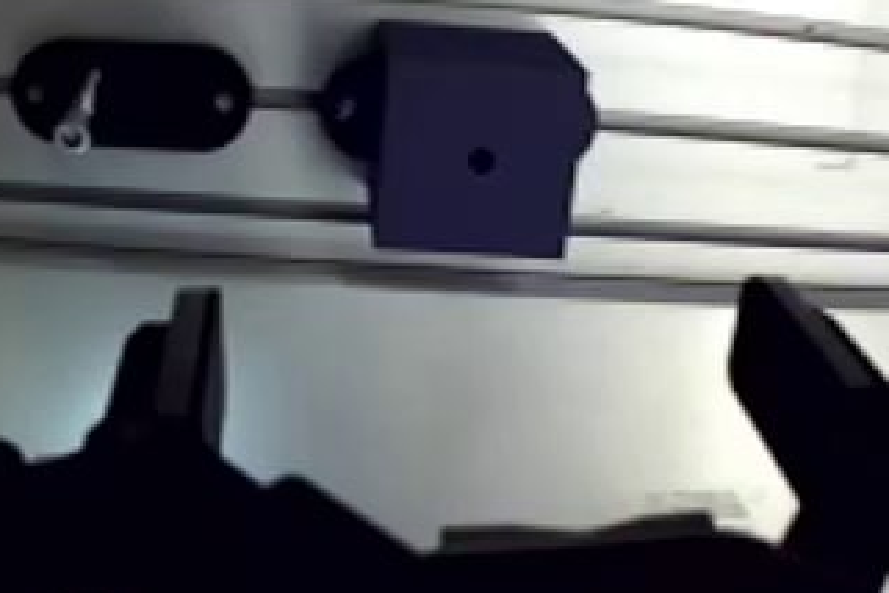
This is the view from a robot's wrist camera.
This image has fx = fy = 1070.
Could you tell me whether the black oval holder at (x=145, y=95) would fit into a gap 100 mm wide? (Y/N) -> Y
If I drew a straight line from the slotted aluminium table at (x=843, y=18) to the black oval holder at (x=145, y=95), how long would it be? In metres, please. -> About 0.313 m, straight-line.
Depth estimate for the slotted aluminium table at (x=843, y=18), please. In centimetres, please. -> About 43.1 cm from the camera.
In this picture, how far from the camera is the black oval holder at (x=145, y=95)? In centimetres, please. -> Roughly 44.3 cm from the viewpoint.
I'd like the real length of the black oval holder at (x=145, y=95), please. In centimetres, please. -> I'd put the black oval holder at (x=145, y=95) at 10.6 cm.
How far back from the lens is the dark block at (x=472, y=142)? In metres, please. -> Looks like 0.386 m.
